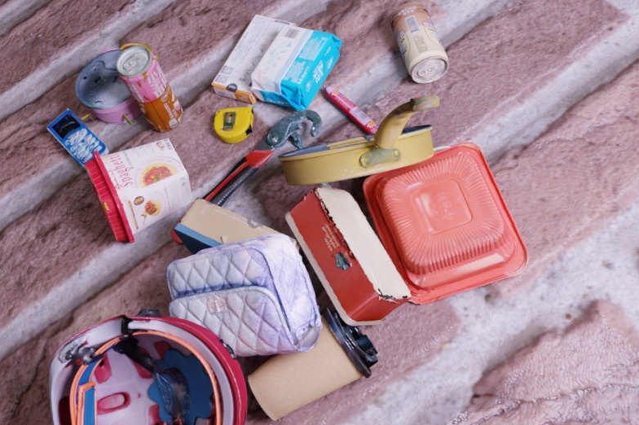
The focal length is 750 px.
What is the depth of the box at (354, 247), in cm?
91.1
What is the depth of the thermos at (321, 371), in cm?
87.6
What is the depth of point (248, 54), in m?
1.17
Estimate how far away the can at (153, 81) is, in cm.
111.7
